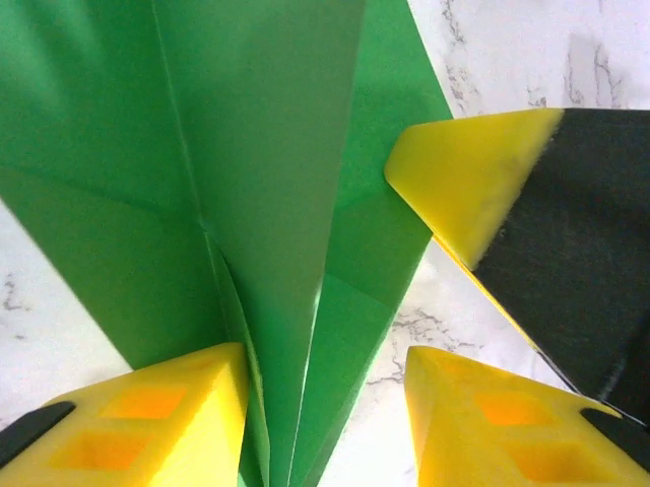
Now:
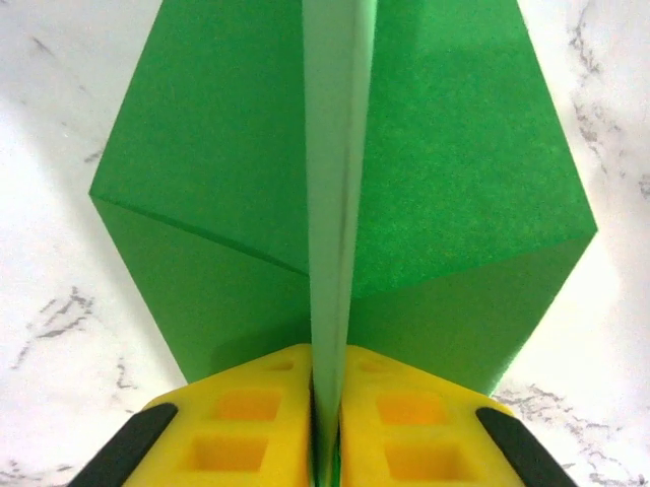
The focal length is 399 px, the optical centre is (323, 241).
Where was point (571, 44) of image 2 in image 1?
[443, 14]
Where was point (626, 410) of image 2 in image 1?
[485, 330]
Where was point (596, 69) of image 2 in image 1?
[461, 39]
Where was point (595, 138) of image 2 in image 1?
[461, 97]
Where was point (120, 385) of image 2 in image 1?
[7, 306]
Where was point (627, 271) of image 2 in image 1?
hidden
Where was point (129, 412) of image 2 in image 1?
[19, 338]
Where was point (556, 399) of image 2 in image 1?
[436, 321]
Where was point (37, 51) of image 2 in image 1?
out of view
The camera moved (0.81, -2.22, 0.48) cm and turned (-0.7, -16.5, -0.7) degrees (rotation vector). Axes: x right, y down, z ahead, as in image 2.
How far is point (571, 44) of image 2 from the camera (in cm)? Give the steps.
In image 1: (443, 14)
Lens distortion: small
Corrected for the turn = (443, 14) rotated by (0.7, 16.5, 0.7) degrees = (590, -24)
Shift in y = -24 - 44 = -68 px
Pixels from centre = -24 - 241 = -265 px
Depth = (focal length * move down - pixels from centre * move ahead) / shift = (399 * (-2.22) - (-265) * 0.48) / (-68) = (-885.78 - (-127.2)) / (-68) = -758.58 / (-68) = 11.2 cm
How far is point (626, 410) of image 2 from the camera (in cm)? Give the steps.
In image 1: (485, 330)
Lens distortion: small
Corrected for the turn = (485, 330) rotated by (0.7, 16.5, 0.7) degrees = (639, 344)
Shift in y = 344 - 410 = -66 px
Pixels from centre = 344 - 241 = 103 px
Depth = (focal length * move down - pixels from centre * move ahead) / shift = (399 * (-2.22) - 103 * 0.48) / (-66) = (-885.78 - 49.44) / (-66) = -935.22 / (-66) = 14.2 cm
